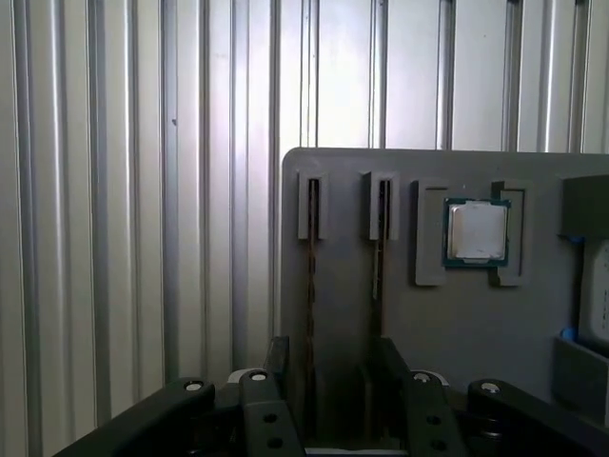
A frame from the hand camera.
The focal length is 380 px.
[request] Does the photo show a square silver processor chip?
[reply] Yes
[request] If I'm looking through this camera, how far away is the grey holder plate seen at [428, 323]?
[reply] I'd estimate 216 millimetres.
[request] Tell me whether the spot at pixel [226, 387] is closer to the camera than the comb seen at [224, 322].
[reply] The camera can't see the comb from here.
